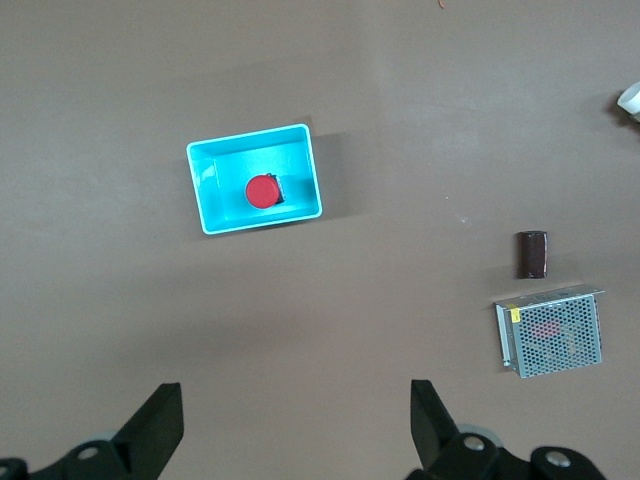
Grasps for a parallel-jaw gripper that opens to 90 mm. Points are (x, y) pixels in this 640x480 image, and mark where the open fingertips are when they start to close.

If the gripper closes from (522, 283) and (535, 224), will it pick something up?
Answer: Yes

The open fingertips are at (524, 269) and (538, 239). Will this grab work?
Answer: No

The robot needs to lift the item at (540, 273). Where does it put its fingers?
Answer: [[527, 281], [530, 227]]

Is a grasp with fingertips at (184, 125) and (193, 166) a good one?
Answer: No

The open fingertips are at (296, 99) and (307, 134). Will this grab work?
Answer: No

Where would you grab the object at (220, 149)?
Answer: [[237, 159], [243, 122]]

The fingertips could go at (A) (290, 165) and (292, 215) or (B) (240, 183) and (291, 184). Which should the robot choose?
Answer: B

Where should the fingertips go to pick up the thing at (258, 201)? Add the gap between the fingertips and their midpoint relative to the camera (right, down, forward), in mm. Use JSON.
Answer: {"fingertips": [[263, 167], [268, 216]], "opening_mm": 60, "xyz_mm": [-70, -64, 475]}

